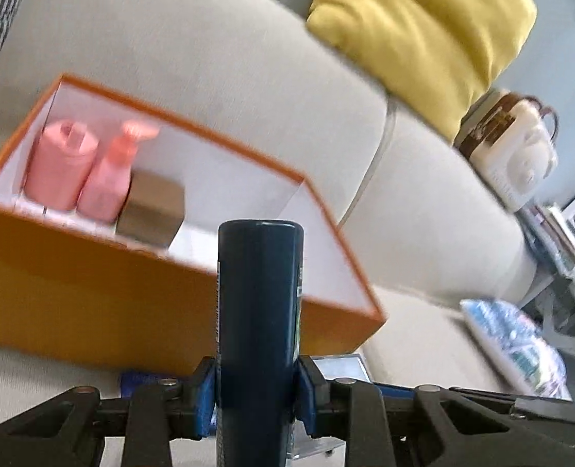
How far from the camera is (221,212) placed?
0.42m

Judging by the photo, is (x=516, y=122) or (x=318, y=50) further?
(x=516, y=122)

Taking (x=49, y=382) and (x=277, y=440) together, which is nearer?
(x=277, y=440)

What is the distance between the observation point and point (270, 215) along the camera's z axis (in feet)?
1.45

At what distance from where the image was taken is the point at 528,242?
0.93 m

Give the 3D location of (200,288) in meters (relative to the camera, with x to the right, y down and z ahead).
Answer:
(-0.048, 0.030, 0.205)

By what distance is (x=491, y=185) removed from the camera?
0.79m

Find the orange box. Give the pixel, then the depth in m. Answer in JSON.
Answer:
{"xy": [94, 301], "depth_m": 0.191}

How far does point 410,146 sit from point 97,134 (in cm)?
47.1

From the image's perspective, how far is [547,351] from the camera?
0.67 m

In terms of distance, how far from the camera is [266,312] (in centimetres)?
10.6

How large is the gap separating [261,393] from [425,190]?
607mm

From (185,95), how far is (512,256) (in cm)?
90.3

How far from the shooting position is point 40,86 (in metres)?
0.31

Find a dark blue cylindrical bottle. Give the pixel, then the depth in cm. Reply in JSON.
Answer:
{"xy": [259, 291], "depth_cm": 10.5}

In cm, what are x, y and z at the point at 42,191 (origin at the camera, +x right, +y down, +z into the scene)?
(-21.3, -4.2, 28.4)

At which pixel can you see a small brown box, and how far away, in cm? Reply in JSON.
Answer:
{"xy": [151, 211], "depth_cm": 33.4}

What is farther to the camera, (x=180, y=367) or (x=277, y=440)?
(x=180, y=367)

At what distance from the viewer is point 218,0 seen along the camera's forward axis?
371mm

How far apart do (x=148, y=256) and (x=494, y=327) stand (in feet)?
2.42
